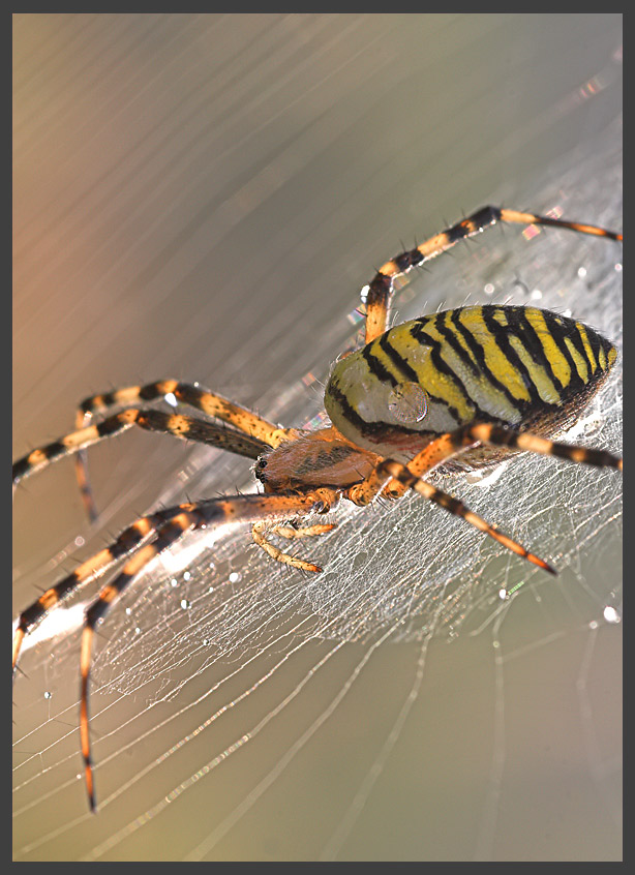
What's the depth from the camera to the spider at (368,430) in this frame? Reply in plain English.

I'd say 4.3 cm.

